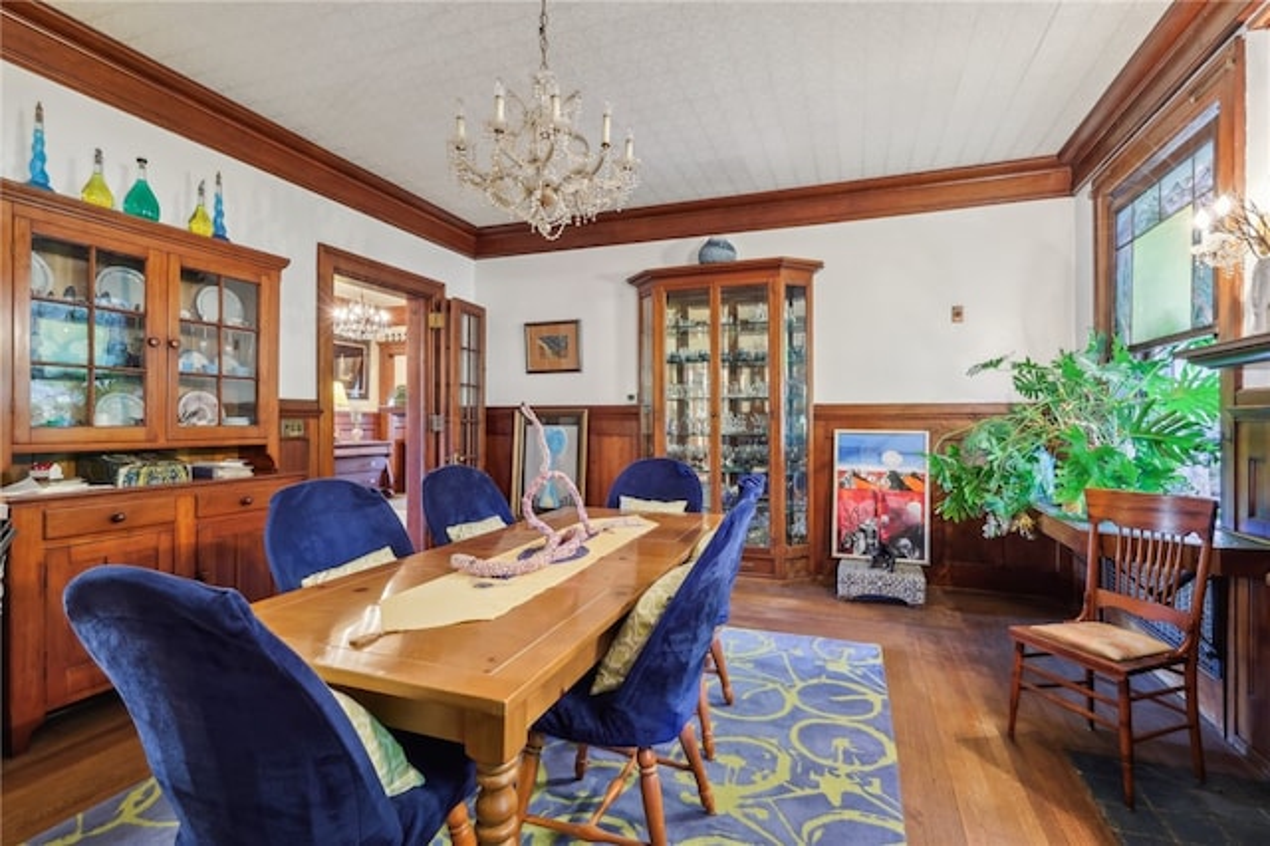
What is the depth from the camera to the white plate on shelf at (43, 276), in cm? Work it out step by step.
Opposite edges: (38, 252), (38, 295)
True size across the line of sight ≈ 16.8 cm
Apparent size = 295 - 252 = 43 px
Focal length ≈ 590 px
Distance from the camera = focal length · true size / apparent size = 590 · 16.8 / 43 = 230.5 cm
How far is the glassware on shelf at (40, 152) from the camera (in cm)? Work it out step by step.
Opposite edges: (37, 102), (47, 191)
True size across the line of sight ≈ 35.5 cm
Apparent size = √((47 - 37)² + (191 - 102)²) = 90 px
Distance from the camera = focal length · true size / apparent size = 590 · 35.5 / 90 = 232.7 cm
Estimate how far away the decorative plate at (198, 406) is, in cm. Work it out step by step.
Opposite edges: (177, 408), (218, 408)
True size across the line of sight ≈ 19.8 cm
Apparent size = 218 - 177 = 41 px
Distance from the camera = focal length · true size / apparent size = 590 · 19.8 / 41 = 284.9 cm
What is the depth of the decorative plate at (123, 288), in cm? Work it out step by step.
Opposite edges: (95, 288), (144, 288)
True size across the line of sight ≈ 21.2 cm
Apparent size = 144 - 95 = 49 px
Distance from the camera = focal length · true size / apparent size = 590 · 21.2 / 49 = 255.3 cm
